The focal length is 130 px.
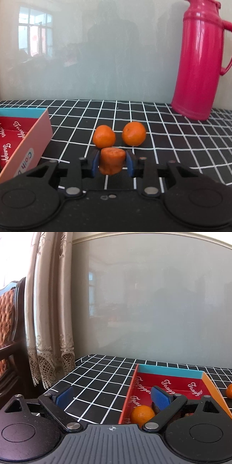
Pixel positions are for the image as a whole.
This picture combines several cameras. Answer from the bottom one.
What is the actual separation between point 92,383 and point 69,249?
1.735 feet

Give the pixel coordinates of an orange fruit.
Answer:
(142,413)

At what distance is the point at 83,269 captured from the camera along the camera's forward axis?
0.505 metres

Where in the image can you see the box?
(169, 372)

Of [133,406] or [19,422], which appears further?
[133,406]

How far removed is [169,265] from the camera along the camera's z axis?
407 mm

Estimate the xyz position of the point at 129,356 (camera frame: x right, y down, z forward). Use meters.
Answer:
(0.053, 0.036, 0.545)

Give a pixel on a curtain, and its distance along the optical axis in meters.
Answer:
(48, 321), 0.467 meters

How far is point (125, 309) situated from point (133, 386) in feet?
1.117

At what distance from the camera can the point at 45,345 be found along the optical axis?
46.6cm

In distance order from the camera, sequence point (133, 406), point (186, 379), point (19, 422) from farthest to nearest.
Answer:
point (186, 379) → point (133, 406) → point (19, 422)

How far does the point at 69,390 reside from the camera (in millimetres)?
119

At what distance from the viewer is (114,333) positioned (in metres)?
0.539

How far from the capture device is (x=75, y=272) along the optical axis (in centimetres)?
51.7

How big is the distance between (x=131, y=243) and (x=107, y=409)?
0.585 meters

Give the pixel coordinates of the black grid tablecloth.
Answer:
(98,374)

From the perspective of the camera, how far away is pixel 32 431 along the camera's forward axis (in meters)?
0.045

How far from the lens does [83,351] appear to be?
601 mm

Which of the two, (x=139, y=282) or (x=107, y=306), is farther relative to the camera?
(x=107, y=306)

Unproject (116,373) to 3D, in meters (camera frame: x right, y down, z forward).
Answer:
(0.000, 0.075, 0.378)

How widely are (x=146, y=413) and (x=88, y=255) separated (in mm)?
615
